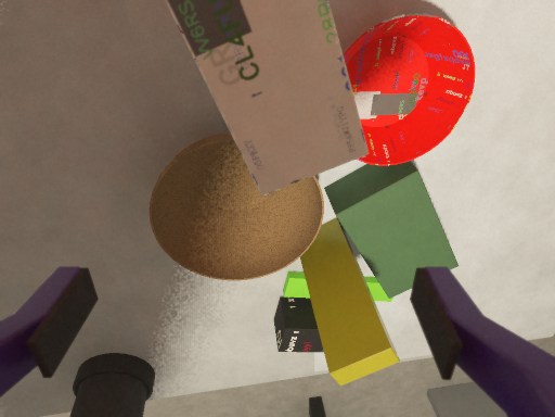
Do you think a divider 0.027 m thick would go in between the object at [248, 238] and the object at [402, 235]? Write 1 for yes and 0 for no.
0
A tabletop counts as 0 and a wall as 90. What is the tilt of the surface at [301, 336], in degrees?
~0 degrees
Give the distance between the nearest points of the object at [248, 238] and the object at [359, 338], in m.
~0.020 m
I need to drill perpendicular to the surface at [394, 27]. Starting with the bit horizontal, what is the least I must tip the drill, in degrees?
~29 degrees
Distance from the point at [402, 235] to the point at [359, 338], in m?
~0.109 m
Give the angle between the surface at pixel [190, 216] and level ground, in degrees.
~47 degrees
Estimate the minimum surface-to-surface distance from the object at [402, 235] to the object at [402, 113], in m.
~0.008 m
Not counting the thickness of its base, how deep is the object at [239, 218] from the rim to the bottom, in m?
~0.053 m
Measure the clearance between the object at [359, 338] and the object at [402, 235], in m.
~0.005 m
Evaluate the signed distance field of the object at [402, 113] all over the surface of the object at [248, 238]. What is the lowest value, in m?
~0.026 m
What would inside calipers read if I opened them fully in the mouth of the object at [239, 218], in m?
~0.128 m
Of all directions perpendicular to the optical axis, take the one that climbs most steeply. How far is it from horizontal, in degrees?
~35 degrees
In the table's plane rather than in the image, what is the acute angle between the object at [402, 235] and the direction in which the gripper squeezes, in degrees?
~60 degrees
